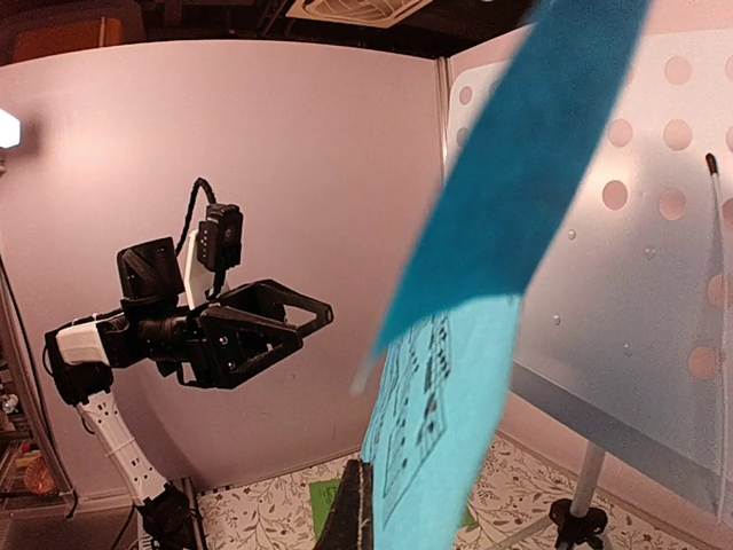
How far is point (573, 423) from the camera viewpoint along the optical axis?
8.67 inches

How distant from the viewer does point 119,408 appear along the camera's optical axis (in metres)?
0.668

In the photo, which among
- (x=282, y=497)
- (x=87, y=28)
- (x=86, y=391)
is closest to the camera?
(x=86, y=391)

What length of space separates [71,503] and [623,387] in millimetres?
1006

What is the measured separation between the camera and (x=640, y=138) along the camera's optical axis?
197 millimetres

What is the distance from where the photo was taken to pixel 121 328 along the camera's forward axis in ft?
1.159

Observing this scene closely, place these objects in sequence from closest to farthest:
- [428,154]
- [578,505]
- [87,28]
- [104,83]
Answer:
[578,505]
[104,83]
[428,154]
[87,28]

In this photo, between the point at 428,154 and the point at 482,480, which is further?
the point at 428,154

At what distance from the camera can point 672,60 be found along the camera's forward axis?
16.6 centimetres

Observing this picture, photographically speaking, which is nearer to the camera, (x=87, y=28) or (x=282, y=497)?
(x=282, y=497)

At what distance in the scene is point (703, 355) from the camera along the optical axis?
162mm

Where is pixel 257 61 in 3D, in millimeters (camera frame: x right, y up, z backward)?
(-226, 430, -694)

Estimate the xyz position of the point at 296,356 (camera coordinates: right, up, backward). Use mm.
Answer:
(-160, -186, -843)

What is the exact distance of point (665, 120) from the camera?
179 mm

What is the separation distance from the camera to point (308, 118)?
0.767m

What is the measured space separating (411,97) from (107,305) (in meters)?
0.812

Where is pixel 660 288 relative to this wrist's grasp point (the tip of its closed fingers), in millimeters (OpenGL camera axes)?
(176, 43, -98)

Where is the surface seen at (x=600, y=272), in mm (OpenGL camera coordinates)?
(157, 0, -232)

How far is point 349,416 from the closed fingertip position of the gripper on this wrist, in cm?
89.8

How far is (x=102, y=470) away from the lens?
0.654 meters

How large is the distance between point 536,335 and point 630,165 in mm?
146

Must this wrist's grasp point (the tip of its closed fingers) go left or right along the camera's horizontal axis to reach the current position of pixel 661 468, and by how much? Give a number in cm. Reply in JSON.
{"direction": "right", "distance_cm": 16.5}

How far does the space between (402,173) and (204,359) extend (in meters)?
0.711

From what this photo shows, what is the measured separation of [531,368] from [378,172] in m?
0.662

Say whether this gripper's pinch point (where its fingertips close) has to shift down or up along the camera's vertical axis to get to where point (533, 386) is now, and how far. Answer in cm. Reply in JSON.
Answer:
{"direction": "down", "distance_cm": 3.4}

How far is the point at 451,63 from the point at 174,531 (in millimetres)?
1146

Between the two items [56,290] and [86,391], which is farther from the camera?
[56,290]
